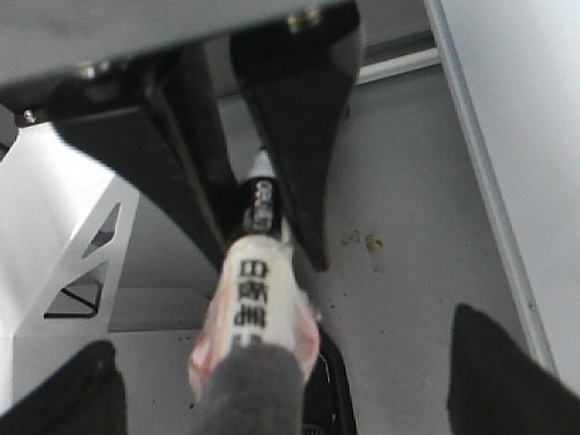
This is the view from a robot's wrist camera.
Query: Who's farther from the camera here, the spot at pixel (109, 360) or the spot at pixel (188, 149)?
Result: The spot at pixel (188, 149).
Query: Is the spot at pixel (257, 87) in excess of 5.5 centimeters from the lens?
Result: Yes.
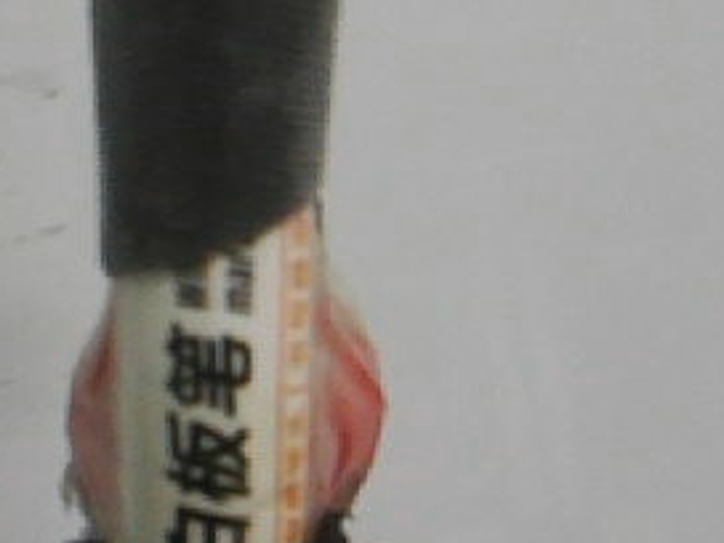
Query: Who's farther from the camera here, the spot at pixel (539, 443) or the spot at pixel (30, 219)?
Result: The spot at pixel (539, 443).
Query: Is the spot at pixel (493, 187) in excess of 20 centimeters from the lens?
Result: Yes.
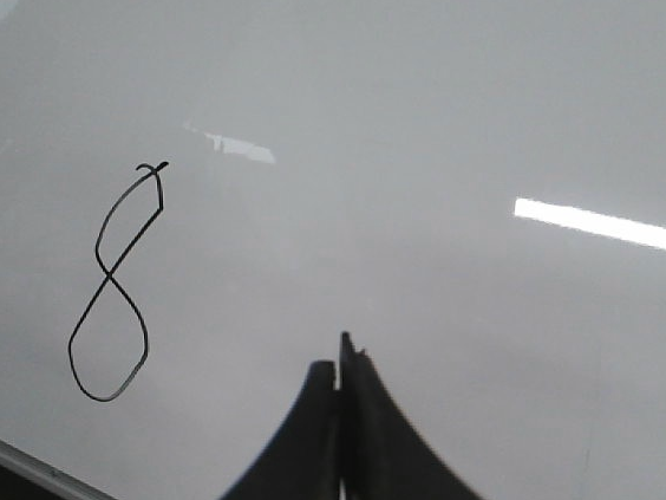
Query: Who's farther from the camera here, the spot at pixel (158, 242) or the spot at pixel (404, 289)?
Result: The spot at pixel (158, 242).
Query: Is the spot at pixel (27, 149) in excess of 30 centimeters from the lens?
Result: Yes.
